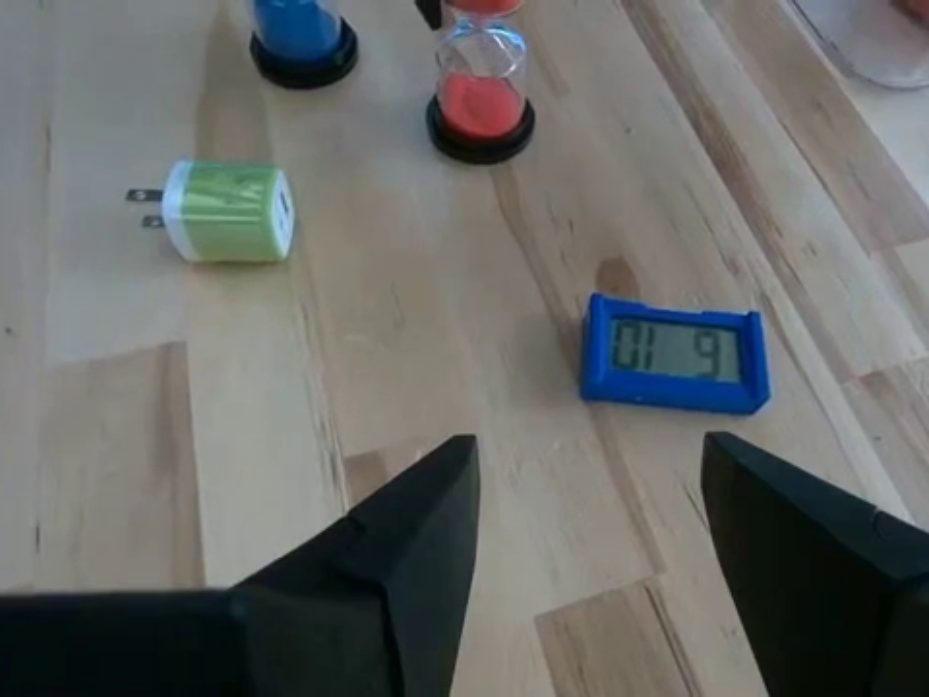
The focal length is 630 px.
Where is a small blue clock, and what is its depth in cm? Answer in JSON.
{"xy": [674, 357], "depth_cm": 21.6}
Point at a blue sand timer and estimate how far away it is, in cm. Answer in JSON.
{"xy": [304, 39], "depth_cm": 26.2}
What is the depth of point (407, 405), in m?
0.21
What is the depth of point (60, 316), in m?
0.21
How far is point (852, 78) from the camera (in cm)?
31.4
